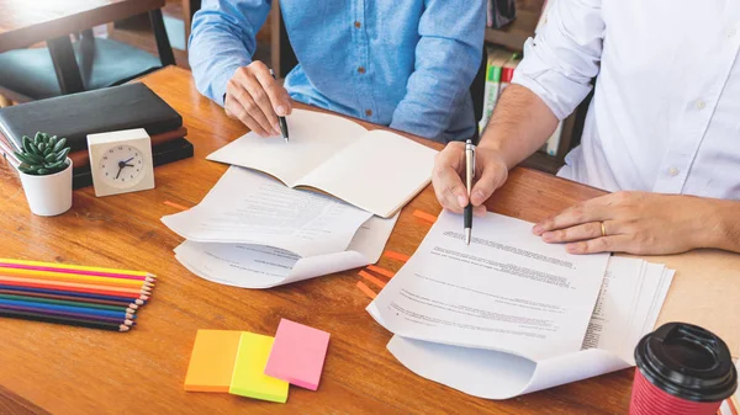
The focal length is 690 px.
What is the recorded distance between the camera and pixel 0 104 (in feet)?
7.72

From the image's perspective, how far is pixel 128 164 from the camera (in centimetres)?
108

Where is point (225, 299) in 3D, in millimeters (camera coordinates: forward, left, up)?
(880, 184, -117)

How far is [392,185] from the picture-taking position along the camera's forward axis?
44.4 inches

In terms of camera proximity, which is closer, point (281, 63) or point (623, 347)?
point (623, 347)

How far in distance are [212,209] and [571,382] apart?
1.86ft

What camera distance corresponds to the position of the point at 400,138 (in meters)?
1.27

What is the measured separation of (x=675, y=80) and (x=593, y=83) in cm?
23

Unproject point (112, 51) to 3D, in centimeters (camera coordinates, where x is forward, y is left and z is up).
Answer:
(245, 91, 55)

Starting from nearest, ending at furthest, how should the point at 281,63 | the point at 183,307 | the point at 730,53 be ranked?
the point at 183,307 < the point at 730,53 < the point at 281,63

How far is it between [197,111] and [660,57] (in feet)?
2.85

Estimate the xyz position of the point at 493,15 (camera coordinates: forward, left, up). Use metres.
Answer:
(2.64, -0.47, 0.73)

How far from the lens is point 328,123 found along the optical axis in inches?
51.4

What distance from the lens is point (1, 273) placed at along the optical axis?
2.88 feet

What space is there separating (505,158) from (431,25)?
0.45 m

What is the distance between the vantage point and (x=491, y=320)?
0.85 metres

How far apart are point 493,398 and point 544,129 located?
749 mm

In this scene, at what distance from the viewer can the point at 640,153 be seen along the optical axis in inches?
52.6

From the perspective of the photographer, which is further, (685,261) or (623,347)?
(685,261)

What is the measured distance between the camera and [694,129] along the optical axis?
4.08ft

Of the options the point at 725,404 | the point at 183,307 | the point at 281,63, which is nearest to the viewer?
the point at 725,404

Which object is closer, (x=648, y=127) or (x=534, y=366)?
(x=534, y=366)

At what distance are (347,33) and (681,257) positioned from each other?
930 millimetres
